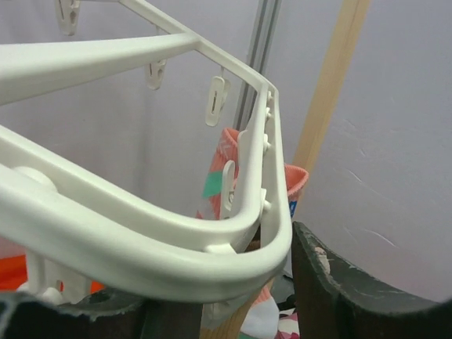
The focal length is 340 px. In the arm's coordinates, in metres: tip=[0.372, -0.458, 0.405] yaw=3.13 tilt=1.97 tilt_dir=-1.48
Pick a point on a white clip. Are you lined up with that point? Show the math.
White clip: at (69, 16)
Going straight down, the gripper lands at: (249, 231)
Offset right in the picture ≈ -0.180 m
Offset up in the picture ≈ 0.216 m
Picture right, in the arm's axes = (cos(yaw), sin(yaw)) = (cos(3.13), sin(3.13)) = (-1.000, 0.012)
Picture up, in the arm's axes = (-sin(yaw), cos(yaw)) = (-0.012, -1.000)
Move = offset right * picture right + offset up * picture up = -0.180 * (-1.000, 0.012) + 0.216 * (-0.012, -1.000) = (0.177, -0.218) m
New position = tip + move = (0.372, -0.458) + (0.177, -0.218) = (0.549, -0.676) m
Length of the move = sqrt(0.177^2 + (-0.218)^2) = 0.281 m
Lined up (within 0.02 m)? 0.281 >= 0.02, so no
